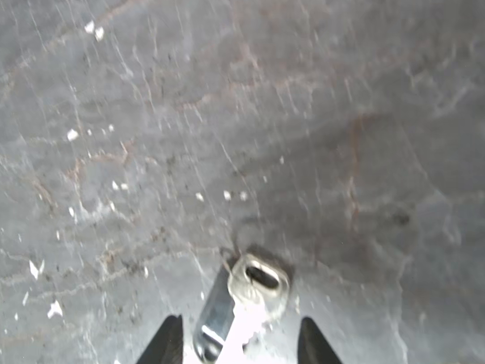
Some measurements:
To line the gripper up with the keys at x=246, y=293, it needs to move 0.4 centimeters right.
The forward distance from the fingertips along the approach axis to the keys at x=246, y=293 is 3.0 centimeters.
